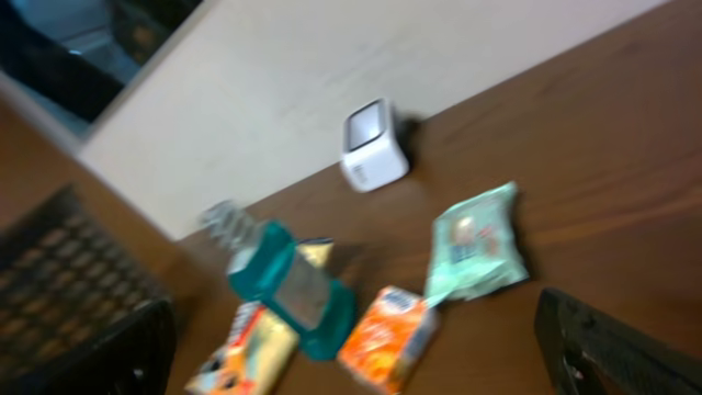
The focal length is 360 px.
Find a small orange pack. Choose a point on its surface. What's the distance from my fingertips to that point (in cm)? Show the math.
Where the fingertips would meet: pixel (347, 326), depth ≈ 9.5 cm
Small orange pack: pixel (391, 335), depth ≈ 27.9 cm
Ahead = object depth - fingertip depth = 27.9 - 9.5 = 18.4 cm
Right of the fingertips ≈ 3.4 cm
Down from the fingertips ≈ 7.5 cm
Distance = √(ahead² + right² + down²) = √(18.4² + 3.4² + 7.5²) = 20.2 cm
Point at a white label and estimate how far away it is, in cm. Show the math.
Pixel: (303, 291)
Edges: (292, 317), (318, 269)
Size in pixels = √((318 - 292)² + (317 - 269)²) = 55 px
Actual size ≈ 5.0 cm
Depth = focal length × actual size / size in pixels = 360 × 5.0 / 55 = 32.7 cm
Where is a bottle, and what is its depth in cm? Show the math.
Pixel: (274, 278)
Edges: (255, 300), (300, 253)
Size in pixels = √((300 - 255)² + (300 - 253)²) = 65 px
Actual size ≈ 5.7 cm
Depth = focal length × actual size / size in pixels = 360 × 5.7 / 65 = 31.6 cm
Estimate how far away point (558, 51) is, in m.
0.484
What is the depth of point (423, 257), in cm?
36.1
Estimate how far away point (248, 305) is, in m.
0.409
